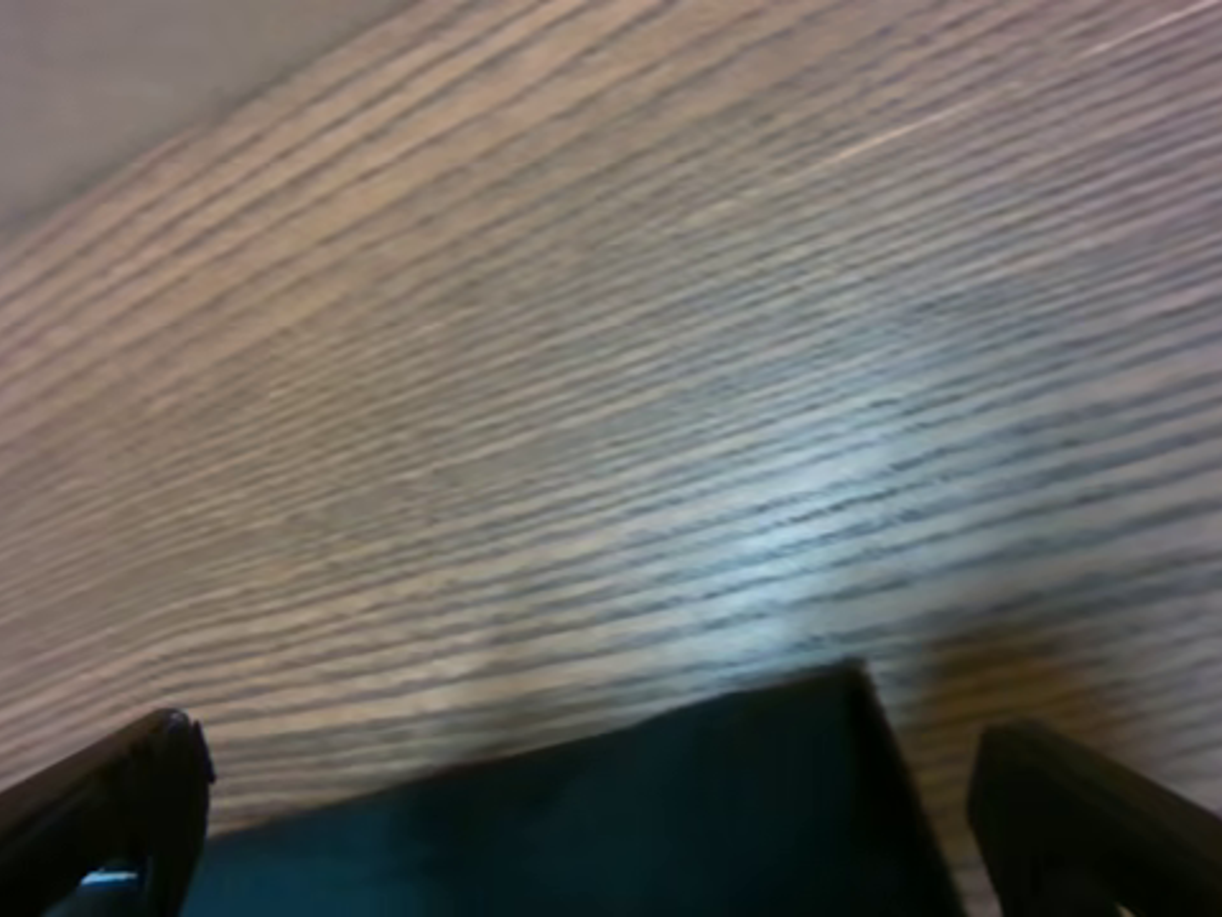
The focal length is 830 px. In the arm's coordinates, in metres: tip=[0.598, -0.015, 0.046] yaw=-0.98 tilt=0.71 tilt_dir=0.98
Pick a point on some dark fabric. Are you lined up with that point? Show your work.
Dark fabric: pixel (729, 811)
Going straight down, the gripper lands at: (677, 719)
Error right in the picture ≈ 0.009 m
Error up in the picture ≈ -0.014 m
Picture right, in the arm's axes = (cos(yaw), sin(yaw)) = (cos(-0.98), sin(-0.98)) = (0.557, -0.830)
Picture up, in the arm's axes = (-sin(yaw), cos(yaw)) = (0.830, 0.557)
Move = error right * picture right + error up * picture up = 0.009 * (0.557, -0.830) + (-0.014) * (0.830, 0.557) = (-0.007, -0.015) m
Target = tip + move = (0.598, -0.015) + (-0.007, -0.015) = (0.591, -0.030) m
Distance to move = sqrt((-0.007)^2 + (-0.015)^2) = 0.017 m
Lined up (within 0.02 m)? 0.017 < 0.02, so yes
